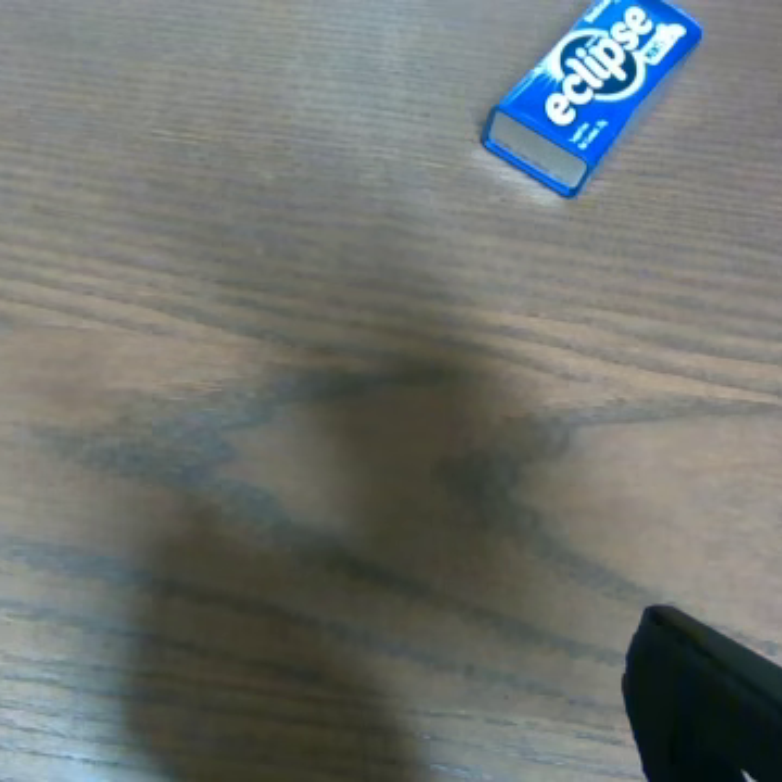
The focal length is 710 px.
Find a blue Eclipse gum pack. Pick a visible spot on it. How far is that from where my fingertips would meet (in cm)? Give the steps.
Where the fingertips would meet: pixel (290, 643), depth ≈ 9.5 cm
Blue Eclipse gum pack: pixel (555, 127), depth ≈ 22.6 cm
Forward = object depth - fingertip depth = 22.6 - 9.5 = 13.1 cm
Right of the fingertips ≈ 8.4 cm
Down from the fingertips ≈ -12.0 cm
Straight-line distance = √(forward² + right² + down²) = √(13.1² + 8.4² + (-12.0)²) = 19.7 cm
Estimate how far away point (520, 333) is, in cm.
22.2
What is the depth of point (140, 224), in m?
0.24
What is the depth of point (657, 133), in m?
0.25
